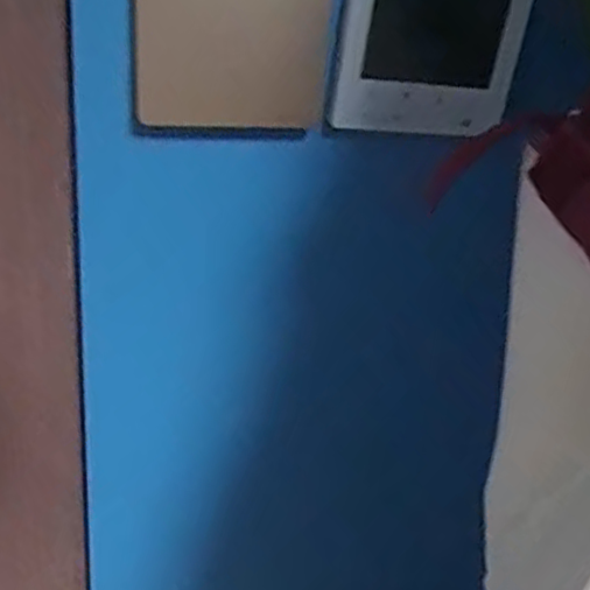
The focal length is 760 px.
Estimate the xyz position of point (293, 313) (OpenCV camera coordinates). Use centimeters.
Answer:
(-0.1, 1.1, 46.4)

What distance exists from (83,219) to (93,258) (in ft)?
0.08

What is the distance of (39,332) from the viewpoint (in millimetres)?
1022

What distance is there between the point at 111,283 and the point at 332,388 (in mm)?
177

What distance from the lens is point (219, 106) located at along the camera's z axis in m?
0.34

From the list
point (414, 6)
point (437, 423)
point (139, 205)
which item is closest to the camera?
point (414, 6)

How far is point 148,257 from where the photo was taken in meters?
0.40

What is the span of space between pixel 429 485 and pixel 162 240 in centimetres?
29.7

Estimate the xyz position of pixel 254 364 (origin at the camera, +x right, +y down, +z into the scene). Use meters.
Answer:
(-0.025, 0.044, 0.481)

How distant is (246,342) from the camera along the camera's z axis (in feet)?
1.54

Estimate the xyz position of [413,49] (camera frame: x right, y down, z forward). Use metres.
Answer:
(0.054, -0.112, 0.344)

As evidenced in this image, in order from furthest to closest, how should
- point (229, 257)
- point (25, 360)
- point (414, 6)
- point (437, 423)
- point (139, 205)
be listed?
point (25, 360) > point (437, 423) > point (229, 257) > point (139, 205) > point (414, 6)

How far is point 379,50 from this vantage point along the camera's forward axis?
0.34 m

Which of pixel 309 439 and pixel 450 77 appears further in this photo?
pixel 309 439

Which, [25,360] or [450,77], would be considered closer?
[450,77]

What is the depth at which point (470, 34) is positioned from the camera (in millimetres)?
346

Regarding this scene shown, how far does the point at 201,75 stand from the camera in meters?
0.33

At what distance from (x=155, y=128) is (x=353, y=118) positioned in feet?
0.31

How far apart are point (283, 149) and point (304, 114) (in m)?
0.02

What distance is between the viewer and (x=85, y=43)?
12.86 inches

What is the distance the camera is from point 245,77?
1.107 ft

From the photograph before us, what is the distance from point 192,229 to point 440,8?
6.42 inches

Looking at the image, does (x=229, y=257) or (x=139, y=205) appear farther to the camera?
(x=229, y=257)
